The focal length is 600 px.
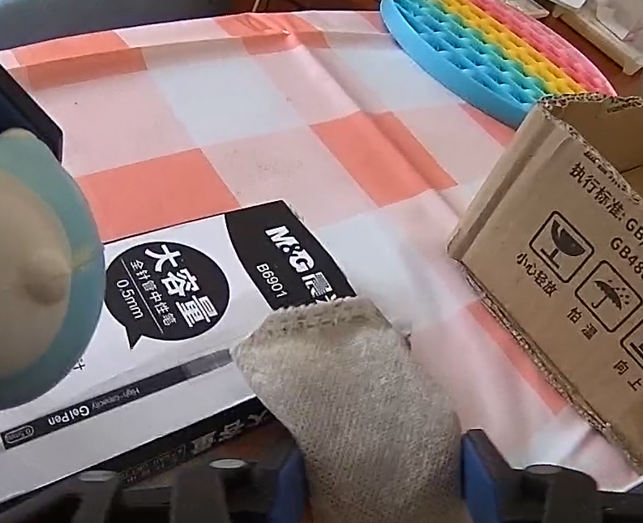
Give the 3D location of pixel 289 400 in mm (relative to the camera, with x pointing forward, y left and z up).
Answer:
(133, 8, -31)

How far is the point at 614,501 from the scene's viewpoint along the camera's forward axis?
0.265 feet

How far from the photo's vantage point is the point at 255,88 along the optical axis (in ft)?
0.913

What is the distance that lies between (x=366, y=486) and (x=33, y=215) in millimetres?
89

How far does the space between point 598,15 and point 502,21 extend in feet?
1.334

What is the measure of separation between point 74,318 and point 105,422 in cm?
5.8

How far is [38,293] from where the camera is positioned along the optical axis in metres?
0.079

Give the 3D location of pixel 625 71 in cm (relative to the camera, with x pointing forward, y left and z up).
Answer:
(70.7, -39.8, 26.1)

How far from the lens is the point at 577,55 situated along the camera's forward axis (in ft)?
1.470

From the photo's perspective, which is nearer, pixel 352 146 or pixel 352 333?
pixel 352 333

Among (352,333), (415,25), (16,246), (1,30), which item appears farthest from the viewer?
(1,30)

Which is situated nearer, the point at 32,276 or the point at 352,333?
the point at 32,276

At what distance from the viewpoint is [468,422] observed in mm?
193

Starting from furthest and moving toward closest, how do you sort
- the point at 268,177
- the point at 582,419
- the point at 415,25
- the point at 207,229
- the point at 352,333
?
the point at 415,25
the point at 268,177
the point at 582,419
the point at 207,229
the point at 352,333

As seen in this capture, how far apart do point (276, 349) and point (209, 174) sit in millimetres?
108

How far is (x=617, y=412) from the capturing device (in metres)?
0.198

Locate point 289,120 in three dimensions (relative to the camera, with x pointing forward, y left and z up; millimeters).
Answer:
(271, 15, 64)

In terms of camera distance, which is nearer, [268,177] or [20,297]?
[20,297]

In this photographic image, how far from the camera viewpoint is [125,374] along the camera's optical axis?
0.144 meters

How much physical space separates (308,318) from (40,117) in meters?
0.081

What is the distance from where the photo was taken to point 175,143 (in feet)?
0.780

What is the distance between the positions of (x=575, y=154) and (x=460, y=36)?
235 millimetres

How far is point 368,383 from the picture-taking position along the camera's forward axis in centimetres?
13.9
